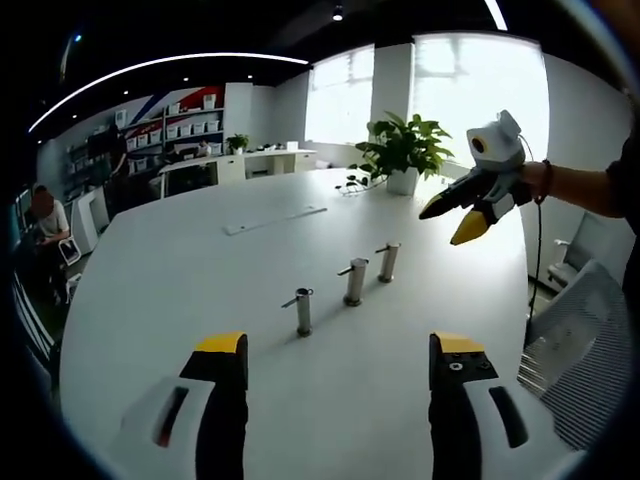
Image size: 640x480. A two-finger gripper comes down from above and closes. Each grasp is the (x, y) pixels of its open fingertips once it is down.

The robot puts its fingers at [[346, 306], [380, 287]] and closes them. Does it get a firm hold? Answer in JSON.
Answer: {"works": false, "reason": "misses"}

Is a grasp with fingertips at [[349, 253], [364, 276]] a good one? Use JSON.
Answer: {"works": false, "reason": "finger_hits_object"}

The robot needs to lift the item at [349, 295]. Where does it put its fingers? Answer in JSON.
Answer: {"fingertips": [[346, 277], [364, 288]]}

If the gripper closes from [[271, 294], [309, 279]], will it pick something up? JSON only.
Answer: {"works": false, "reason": "misses"}

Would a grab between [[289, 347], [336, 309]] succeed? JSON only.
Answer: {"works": false, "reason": "slips"}

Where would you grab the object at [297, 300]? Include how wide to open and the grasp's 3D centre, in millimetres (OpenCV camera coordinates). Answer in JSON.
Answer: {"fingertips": [[288, 308], [320, 313]], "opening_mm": 36, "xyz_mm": [-33, 74, 223]}

